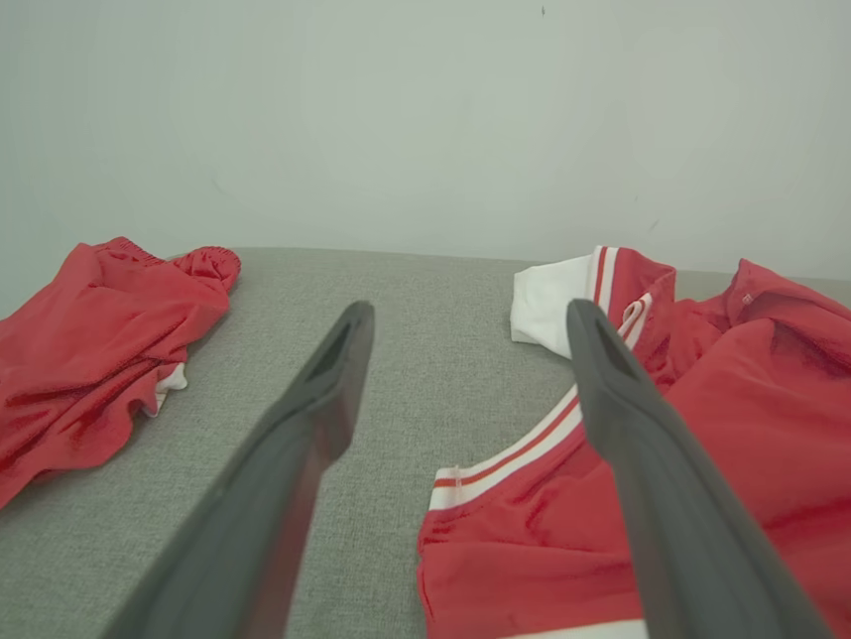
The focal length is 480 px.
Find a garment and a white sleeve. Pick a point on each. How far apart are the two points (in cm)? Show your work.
Garment: pixel (25, 399), depth ≈ 22.7 cm
White sleeve: pixel (549, 285), depth ≈ 31.9 cm
Gap in the image plane ≈ 28.3 cm
Depth gap = 31.9 - 22.7 = 9.2 cm
Straight-line distance = sqrt(gap in the image plane^2 + depth gap^2) = sqrt(28.3^2 + 9.2^2) = 29.8 cm
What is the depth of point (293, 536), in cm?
6.8
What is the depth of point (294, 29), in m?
0.532
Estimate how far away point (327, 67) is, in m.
0.549
